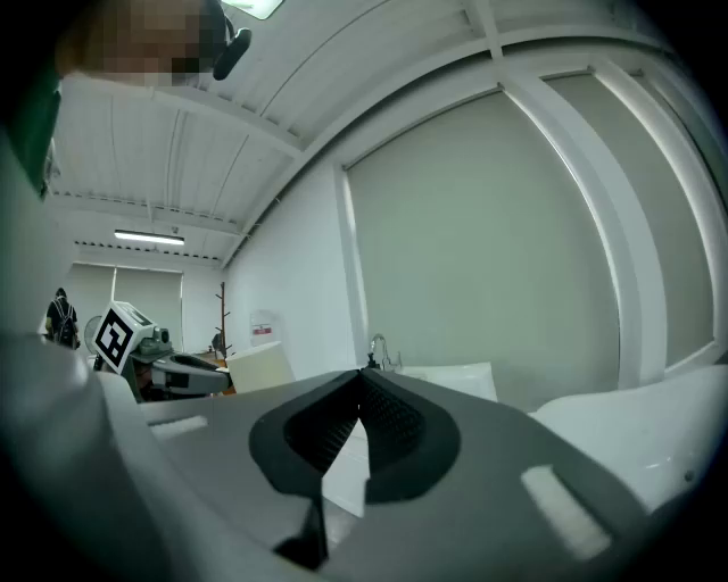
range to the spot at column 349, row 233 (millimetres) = 1388
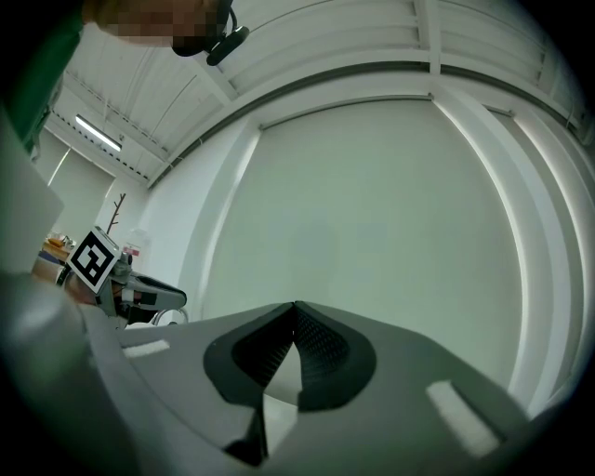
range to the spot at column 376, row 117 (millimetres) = 724
